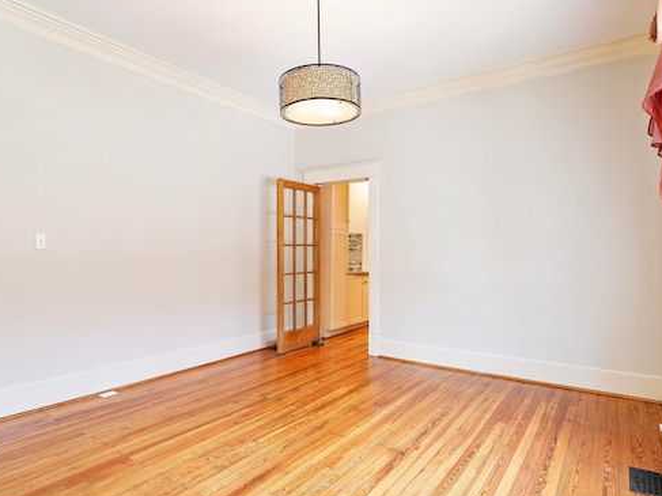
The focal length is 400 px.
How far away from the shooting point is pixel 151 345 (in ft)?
11.9

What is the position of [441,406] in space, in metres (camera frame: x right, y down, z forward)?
(0.83, 1.20, 2.99)

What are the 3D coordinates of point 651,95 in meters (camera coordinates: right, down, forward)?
(1.55, -0.73, 1.96)

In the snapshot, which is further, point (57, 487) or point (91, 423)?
point (91, 423)

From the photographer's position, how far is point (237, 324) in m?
4.47

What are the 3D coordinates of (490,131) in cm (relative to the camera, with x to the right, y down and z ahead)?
(151, -111, 384)

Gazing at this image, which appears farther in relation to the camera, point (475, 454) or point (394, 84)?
point (394, 84)

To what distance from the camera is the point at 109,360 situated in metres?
3.33

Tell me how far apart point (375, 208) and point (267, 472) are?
3.01m

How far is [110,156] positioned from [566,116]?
3893 mm

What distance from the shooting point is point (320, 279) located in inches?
206

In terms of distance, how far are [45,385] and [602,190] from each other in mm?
4605

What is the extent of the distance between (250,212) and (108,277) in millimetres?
1747

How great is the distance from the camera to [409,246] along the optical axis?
428 cm

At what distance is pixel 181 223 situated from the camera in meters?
3.90

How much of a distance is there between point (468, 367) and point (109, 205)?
3.57m

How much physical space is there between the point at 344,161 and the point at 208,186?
159 centimetres

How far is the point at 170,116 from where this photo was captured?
383cm

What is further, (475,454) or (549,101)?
(549,101)

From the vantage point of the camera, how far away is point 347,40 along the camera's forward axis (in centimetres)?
326

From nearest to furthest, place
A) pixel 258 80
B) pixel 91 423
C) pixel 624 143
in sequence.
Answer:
pixel 91 423, pixel 624 143, pixel 258 80

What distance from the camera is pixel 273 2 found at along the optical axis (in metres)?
2.76

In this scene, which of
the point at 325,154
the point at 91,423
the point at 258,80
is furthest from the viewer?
the point at 325,154
